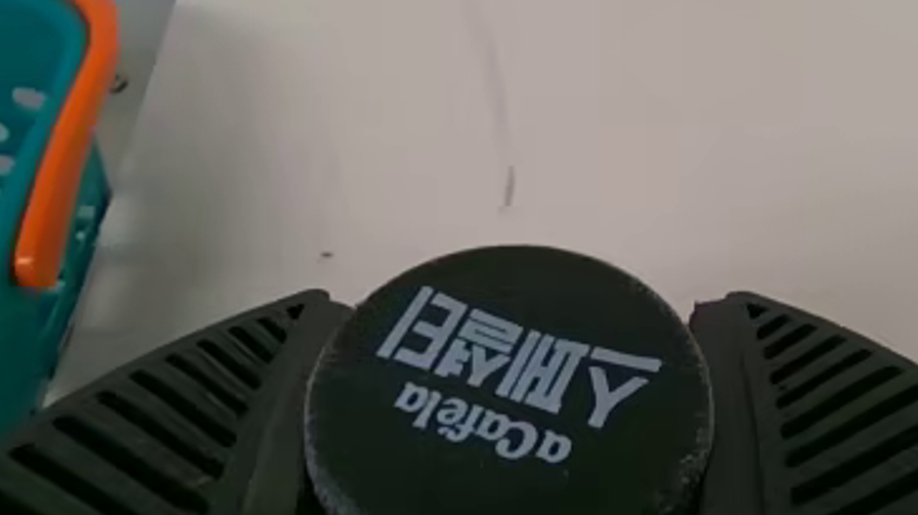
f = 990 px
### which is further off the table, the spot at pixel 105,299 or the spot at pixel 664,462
spot at pixel 664,462

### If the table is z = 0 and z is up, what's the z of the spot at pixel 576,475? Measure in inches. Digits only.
7.1

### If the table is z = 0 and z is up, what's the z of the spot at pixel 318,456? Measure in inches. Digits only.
7.0

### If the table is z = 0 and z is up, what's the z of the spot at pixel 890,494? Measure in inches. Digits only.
7.3

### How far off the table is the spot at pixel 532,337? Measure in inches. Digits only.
7.0

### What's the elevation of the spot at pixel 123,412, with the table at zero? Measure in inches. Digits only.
6.8

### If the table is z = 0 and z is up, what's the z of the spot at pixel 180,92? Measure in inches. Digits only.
0.0

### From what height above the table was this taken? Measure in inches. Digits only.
10.6

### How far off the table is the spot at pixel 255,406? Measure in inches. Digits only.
6.8

